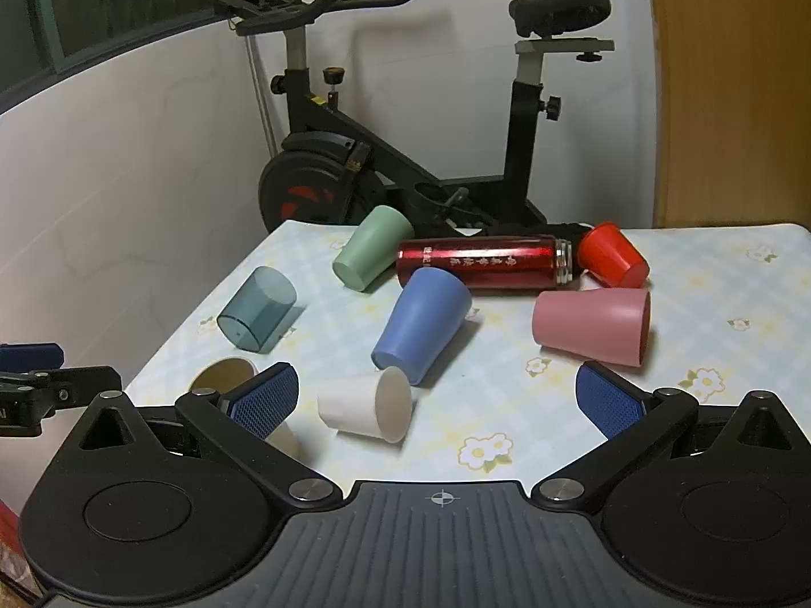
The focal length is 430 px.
Point to a white cup.
(366, 406)
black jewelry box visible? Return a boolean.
False
